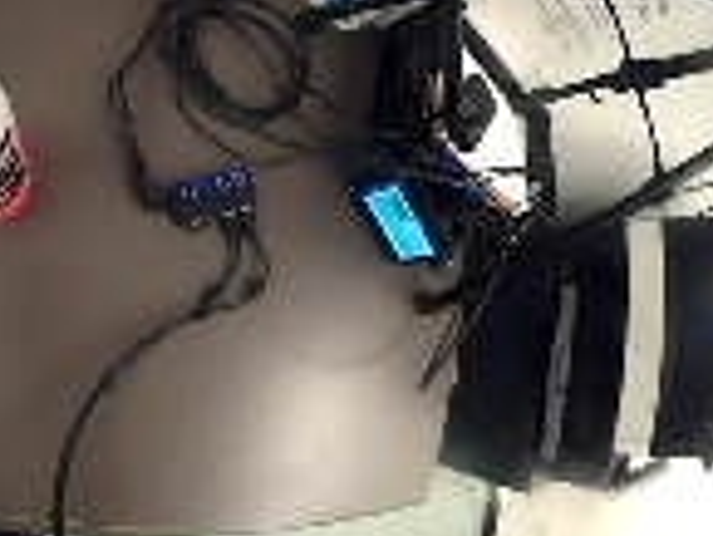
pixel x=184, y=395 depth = 32 cm
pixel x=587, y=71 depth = 54 cm
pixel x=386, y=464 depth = 48 cm
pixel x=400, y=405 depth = 50 cm
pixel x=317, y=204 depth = 43 cm
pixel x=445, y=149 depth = 46 cm
